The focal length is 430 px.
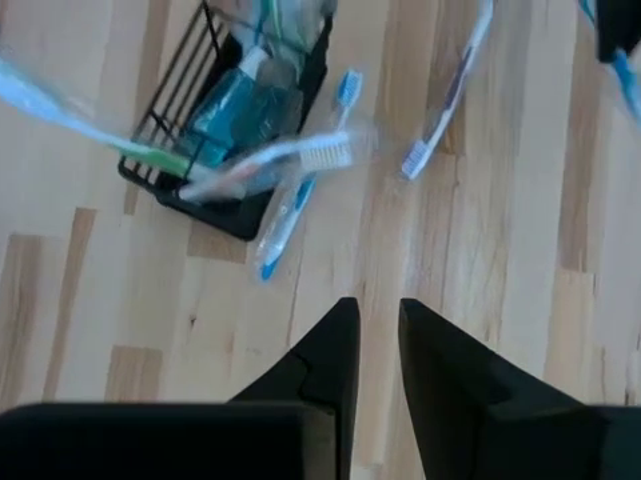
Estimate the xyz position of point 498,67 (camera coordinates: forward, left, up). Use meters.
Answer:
(0.377, -0.158, 0.153)

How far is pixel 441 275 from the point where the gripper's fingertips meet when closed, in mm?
267

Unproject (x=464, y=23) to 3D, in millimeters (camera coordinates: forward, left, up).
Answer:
(377, -127, 192)

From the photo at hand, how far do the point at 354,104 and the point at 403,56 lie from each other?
0.205 ft

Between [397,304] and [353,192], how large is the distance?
0.099m

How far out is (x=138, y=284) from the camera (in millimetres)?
340

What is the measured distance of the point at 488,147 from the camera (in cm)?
37.1

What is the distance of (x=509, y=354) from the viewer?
1.184 feet

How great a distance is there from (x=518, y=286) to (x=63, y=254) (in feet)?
1.209

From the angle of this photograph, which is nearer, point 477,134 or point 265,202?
point 265,202

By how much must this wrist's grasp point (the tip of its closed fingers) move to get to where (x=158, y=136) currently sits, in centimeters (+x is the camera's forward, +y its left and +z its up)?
(14.6, 10.9, 7.9)

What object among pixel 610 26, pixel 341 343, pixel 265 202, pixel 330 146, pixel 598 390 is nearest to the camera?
pixel 341 343

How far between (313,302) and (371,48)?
0.220m

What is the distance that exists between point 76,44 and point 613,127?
46.4 cm

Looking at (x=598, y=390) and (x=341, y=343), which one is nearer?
(x=341, y=343)

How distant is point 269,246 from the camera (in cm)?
34.9

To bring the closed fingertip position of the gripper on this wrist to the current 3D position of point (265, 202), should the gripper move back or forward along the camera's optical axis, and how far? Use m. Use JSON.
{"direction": "forward", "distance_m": 0.222}

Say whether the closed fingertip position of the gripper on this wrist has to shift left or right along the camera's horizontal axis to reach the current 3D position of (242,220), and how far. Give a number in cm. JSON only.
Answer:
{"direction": "left", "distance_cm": 7.0}

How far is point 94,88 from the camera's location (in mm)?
346

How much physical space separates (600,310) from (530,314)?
66 mm

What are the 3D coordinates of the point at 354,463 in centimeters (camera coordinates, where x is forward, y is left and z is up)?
(34.5, -2.7, -17.9)

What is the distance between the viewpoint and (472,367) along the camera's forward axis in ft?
0.224

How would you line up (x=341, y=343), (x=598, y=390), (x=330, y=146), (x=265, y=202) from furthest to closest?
(x=598, y=390)
(x=265, y=202)
(x=330, y=146)
(x=341, y=343)

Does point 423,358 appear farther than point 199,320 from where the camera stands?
No

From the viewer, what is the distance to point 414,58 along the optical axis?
0.371m

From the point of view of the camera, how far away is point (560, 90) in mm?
381

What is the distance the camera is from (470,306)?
0.361m
